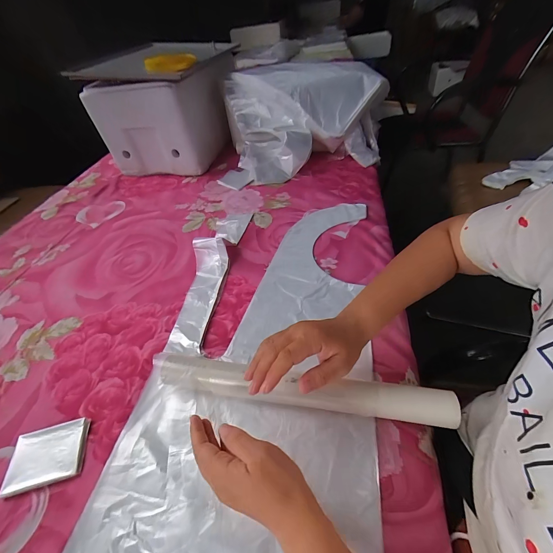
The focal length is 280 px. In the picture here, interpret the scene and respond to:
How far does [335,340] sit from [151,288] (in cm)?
37.6

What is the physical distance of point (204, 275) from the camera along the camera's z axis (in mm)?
522

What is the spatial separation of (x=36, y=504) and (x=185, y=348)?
0.225 metres

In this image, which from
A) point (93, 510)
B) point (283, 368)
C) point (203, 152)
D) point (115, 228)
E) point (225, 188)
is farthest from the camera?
point (203, 152)

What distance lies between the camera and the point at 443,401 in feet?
1.021

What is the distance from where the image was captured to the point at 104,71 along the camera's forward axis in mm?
762

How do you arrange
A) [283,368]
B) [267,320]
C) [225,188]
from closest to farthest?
[283,368]
[267,320]
[225,188]

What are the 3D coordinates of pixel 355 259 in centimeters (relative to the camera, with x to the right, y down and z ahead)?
(15.0, -3.2, 52.5)

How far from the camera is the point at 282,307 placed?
45.7 cm

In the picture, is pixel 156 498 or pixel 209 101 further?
pixel 209 101

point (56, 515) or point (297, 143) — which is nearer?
point (56, 515)

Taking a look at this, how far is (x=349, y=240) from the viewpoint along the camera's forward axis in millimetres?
565

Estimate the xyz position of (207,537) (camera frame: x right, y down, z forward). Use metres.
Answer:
(-0.068, 0.257, 0.274)

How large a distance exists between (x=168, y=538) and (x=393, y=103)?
2.163 metres

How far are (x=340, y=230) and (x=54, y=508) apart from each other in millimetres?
587

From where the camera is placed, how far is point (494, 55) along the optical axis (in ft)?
3.695

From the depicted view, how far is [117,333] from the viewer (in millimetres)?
462

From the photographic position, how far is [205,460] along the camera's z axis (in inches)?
9.92

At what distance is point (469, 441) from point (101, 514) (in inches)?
16.32

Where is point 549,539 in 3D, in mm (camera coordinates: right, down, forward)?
(173, 166, 176)

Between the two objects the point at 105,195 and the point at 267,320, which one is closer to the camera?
the point at 267,320

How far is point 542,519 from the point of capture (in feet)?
0.598

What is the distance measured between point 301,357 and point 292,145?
61.1cm
